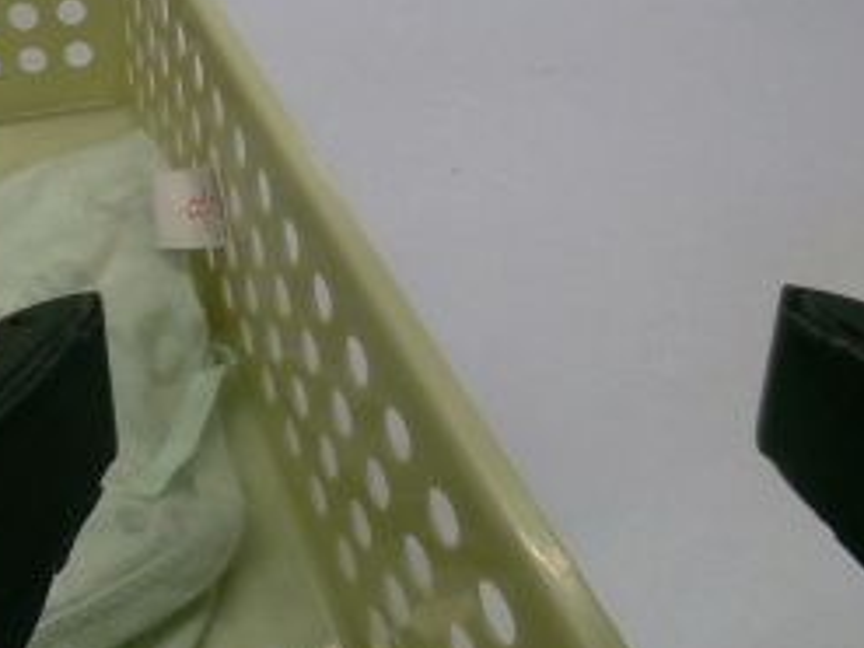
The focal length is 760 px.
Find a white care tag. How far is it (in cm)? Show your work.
Pixel: (190, 218)
Endpoints: (190, 169), (190, 246)
Apparent span = 246 - 169 = 77 px
Physical span ≈ 2.0 cm
Depth = focal length × physical span / apparent span = 760 × 2.0 / 77 = 19.7 cm
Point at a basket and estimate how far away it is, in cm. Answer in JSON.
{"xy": [47, 43], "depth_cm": 25.2}
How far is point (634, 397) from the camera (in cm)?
21.8
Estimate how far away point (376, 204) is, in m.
0.261
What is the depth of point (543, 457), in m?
0.201
